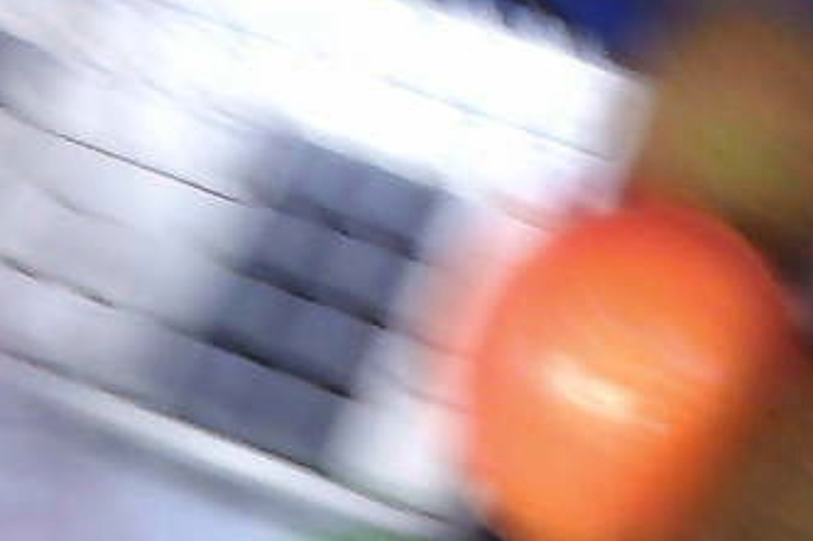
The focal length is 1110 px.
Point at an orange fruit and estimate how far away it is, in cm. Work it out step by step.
Location: (633, 346)
Opposite edges: (512, 536), (713, 218)
Size in pixels = sqrt((713 - 512)**2 + (536 - 218)**2) = 376 px
Actual size ~ 7.8 cm
Depth = focal length * actual size / size in pixels = 1110 * 7.8 / 376 = 23.0 cm
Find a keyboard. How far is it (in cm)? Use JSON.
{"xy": [116, 138], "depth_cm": 29.5}
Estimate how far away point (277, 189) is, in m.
0.288
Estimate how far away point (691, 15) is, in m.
0.297
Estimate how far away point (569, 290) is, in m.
0.222
